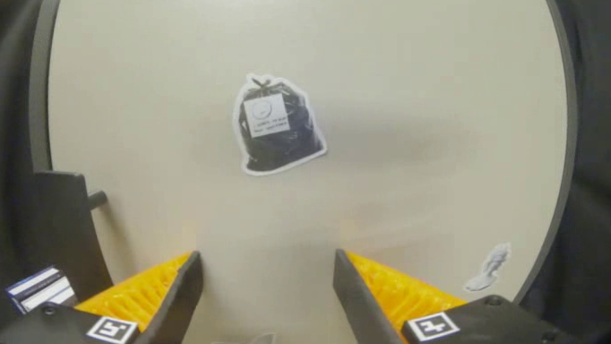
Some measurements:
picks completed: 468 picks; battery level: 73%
(1) What's the camera's distance to the point at (321, 27)? (Unit: millimetres) Say it as you would aloud.
Solution: one hundred forty-four millimetres
(2) Estimate the camera's range to pixel (294, 147). (Unit: millimetres) Say it as you would aloud.
Solution: one hundred fifty-two millimetres
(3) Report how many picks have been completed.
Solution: 468 picks have been completed.
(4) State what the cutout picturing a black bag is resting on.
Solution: The black bag cutout is on a pale, beige surface with a dark rim.
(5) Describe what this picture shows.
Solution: A gripper with two orange-padded fingers is over a pale, dark-rimmed surface that has a cutout picture of a black bag and a small greyish cutout near the right edge.
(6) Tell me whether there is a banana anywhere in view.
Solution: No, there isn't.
(7) Distance of pixel (480, 20) from camera < 400 millimetres?
Solution: yes
